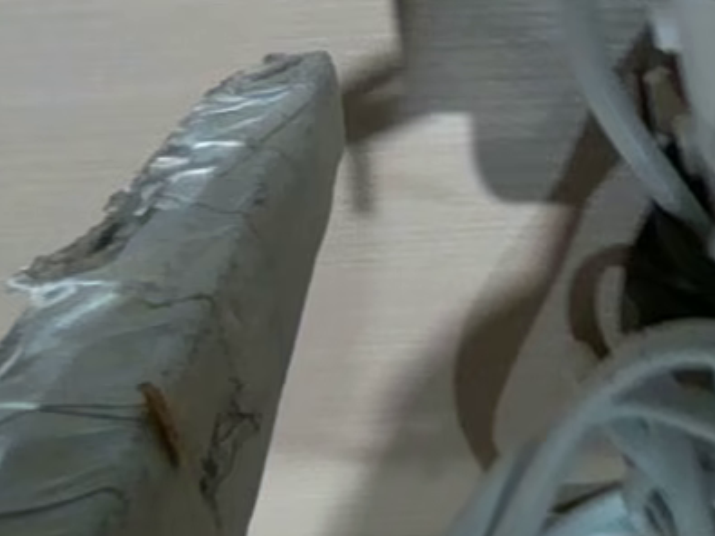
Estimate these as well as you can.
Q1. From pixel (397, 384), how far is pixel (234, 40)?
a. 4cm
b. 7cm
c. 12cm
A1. b.

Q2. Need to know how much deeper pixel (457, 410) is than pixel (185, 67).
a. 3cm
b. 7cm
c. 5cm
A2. a.

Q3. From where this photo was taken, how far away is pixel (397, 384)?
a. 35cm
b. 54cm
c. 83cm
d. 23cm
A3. d.

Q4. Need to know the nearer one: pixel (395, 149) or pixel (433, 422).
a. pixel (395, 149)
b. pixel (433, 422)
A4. a.

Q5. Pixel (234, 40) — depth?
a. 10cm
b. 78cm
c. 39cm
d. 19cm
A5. d.

